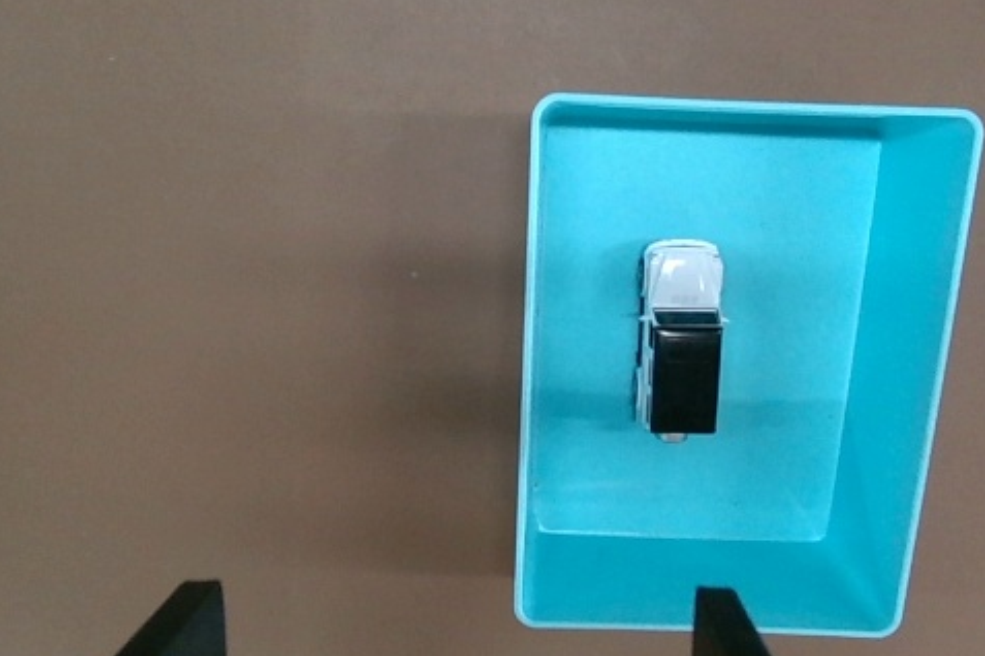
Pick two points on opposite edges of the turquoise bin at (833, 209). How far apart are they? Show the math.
Real span ≈ 25.9 cm
Edge pixels: (525, 359), (942, 374)
Span in pixels = √((942 − 525)² + (374 − 359)²) = 417 px
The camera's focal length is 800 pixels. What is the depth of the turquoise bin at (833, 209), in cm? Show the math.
Distance = focal length × real span / span in pixels = 800 × 25.9 / 417 = 49.7 cm
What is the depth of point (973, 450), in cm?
57.0
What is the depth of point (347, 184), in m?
0.53
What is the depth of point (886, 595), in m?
0.49
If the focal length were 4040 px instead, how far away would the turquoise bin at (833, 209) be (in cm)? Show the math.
Distance = focal length × real span / span in pixels = 4040 × 25.9 / 417 = 250.9 cm
